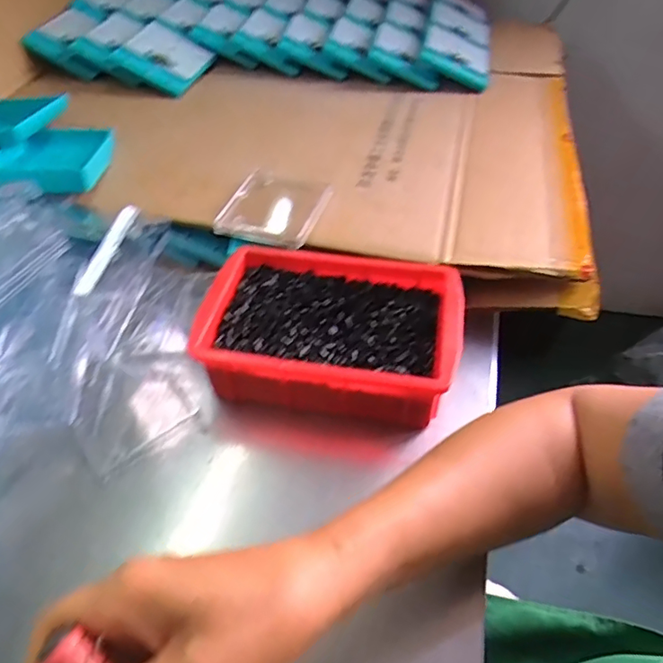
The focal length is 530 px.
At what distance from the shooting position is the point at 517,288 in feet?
1.542

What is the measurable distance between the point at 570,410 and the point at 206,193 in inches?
15.62

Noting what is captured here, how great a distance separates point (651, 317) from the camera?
4.949ft

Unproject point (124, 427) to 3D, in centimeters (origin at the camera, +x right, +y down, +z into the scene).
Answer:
(-17.1, 7.9, 43.5)

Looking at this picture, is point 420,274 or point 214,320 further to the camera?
point 420,274

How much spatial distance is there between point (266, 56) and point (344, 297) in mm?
443

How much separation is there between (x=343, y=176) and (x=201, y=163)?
6.06 inches

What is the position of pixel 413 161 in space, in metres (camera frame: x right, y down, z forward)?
(0.092, -0.190, 0.589)

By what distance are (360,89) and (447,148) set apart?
16.1cm

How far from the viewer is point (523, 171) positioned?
0.559m

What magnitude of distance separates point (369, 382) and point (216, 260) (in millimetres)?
222

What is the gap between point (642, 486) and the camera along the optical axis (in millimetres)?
267

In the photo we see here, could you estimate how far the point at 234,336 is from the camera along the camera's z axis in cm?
43.1

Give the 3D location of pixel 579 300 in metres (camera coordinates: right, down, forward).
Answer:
(0.216, -0.027, 0.460)

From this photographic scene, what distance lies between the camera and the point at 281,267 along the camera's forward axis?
476 millimetres

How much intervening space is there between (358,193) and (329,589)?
40.4cm

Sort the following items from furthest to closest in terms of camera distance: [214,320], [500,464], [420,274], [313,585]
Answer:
1. [420,274]
2. [214,320]
3. [500,464]
4. [313,585]

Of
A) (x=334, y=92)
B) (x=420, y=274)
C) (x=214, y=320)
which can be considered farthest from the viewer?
(x=334, y=92)

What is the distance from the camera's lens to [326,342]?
0.442 m

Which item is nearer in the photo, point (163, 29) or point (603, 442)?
point (603, 442)

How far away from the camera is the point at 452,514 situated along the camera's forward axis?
26.6cm

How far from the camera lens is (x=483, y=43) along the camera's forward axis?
780 mm

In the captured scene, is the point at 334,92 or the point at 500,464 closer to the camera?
the point at 500,464
